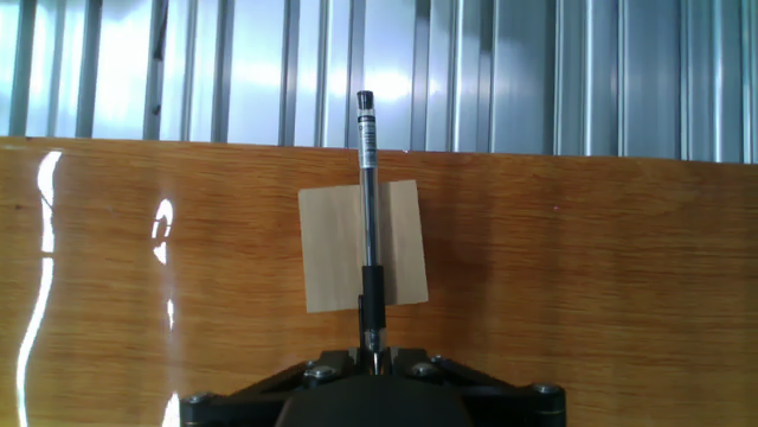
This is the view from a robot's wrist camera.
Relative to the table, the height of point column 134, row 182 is 0.00 metres.
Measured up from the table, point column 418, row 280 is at 0.05 metres.
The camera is 0.32 metres above the table.
